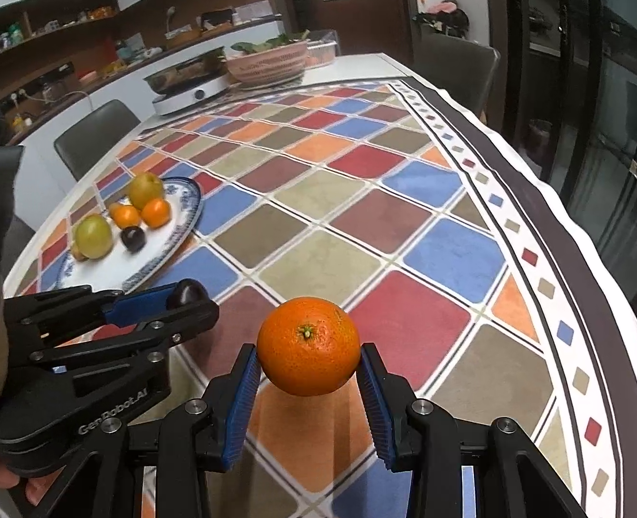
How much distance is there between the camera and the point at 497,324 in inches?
6.38

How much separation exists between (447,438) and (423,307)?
0.127 m

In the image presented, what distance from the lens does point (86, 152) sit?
2.296 feet

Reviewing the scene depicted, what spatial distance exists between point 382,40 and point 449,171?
2225mm

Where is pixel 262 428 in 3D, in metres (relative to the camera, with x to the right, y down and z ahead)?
(-0.030, 0.094, 0.143)

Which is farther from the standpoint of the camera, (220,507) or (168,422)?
(220,507)

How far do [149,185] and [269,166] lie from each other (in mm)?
147

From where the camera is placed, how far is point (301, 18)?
5.467 ft

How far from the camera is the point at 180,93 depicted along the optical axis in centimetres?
64.5

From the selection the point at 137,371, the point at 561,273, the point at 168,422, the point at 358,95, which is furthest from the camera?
the point at 358,95

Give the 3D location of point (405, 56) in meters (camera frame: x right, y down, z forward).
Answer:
(0.699, -1.601, 1.861)

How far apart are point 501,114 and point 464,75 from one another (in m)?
1.402

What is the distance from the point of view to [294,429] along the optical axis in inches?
5.53

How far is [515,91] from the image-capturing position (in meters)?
1.283

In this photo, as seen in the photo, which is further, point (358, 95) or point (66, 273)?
point (358, 95)

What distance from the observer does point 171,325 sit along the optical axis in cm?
13.1

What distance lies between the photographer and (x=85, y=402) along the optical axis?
6.4 cm

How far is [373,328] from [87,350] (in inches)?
6.09

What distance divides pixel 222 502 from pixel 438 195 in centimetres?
29.1

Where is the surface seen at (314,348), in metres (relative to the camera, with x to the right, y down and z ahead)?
(-0.001, 0.031, 0.098)

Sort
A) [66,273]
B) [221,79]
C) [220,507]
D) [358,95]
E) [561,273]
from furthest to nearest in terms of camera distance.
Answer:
1. [221,79]
2. [358,95]
3. [66,273]
4. [561,273]
5. [220,507]

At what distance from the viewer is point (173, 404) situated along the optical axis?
0.511 ft
